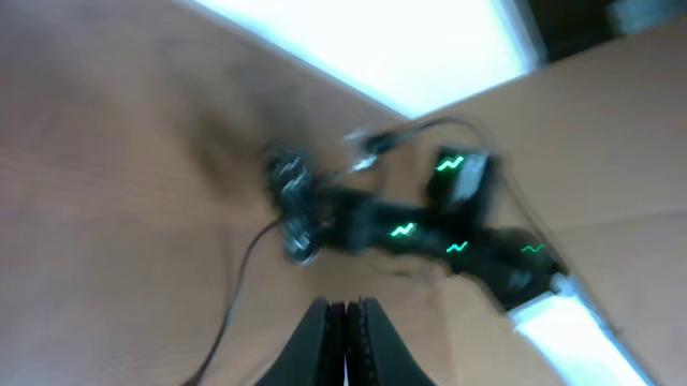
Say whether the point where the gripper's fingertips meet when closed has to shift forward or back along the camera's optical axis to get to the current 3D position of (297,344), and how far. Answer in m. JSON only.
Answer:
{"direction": "back", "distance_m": 0.027}

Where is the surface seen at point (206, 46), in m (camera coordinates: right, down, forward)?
(-0.216, -0.229, 0.539)

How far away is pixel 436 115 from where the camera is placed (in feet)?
3.486

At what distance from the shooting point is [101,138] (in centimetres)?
39.1

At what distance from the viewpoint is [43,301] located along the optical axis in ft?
1.056

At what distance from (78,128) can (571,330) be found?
1.739 feet

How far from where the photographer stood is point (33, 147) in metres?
0.341

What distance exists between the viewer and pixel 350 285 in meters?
0.692

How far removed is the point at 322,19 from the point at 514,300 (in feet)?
1.826

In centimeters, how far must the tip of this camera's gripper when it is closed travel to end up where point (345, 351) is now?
1.5

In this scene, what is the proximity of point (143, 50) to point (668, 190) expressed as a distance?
1.017 metres

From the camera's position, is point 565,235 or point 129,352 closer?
point 129,352

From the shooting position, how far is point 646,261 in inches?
29.76

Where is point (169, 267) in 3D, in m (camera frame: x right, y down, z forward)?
(-0.214, 0.090, 0.421)

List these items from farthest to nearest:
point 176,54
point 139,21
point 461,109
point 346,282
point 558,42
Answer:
point 461,109 > point 558,42 > point 346,282 > point 176,54 > point 139,21

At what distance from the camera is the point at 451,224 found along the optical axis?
36.0 cm

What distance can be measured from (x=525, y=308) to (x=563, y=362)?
58 millimetres

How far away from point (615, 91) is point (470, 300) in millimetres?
629

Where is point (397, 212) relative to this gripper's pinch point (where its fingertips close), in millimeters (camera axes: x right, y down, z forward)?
(55, -14, 269)

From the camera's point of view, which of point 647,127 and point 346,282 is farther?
point 647,127

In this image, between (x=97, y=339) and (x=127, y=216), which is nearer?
(x=97, y=339)

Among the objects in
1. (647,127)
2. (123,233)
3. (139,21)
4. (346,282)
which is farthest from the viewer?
(647,127)

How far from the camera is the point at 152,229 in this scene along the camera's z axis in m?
0.415

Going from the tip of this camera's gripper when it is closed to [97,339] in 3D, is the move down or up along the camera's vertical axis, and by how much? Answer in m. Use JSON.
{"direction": "down", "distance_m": 0.113}

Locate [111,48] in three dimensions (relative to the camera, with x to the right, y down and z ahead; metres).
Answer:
(-0.287, -0.177, 0.422)

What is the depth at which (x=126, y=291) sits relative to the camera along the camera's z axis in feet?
1.238

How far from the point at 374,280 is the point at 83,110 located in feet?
1.938
